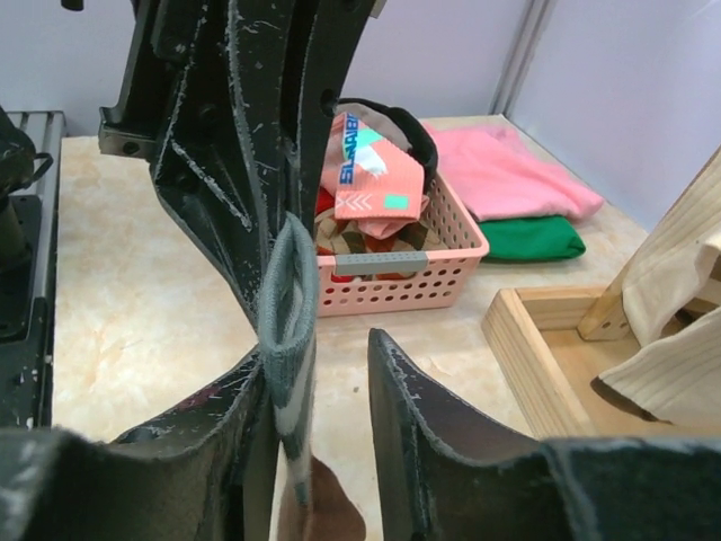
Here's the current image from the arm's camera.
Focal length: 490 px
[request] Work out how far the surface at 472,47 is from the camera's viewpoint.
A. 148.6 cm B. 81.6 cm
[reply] B
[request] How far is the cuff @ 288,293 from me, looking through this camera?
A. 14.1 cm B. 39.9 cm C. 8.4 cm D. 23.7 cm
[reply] A
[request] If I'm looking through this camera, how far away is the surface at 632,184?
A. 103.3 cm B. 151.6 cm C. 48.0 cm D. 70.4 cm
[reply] D
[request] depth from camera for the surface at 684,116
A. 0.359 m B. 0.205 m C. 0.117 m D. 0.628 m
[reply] D
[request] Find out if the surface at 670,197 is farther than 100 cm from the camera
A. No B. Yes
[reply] A
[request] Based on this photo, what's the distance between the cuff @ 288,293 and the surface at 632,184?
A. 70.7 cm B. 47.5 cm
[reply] A
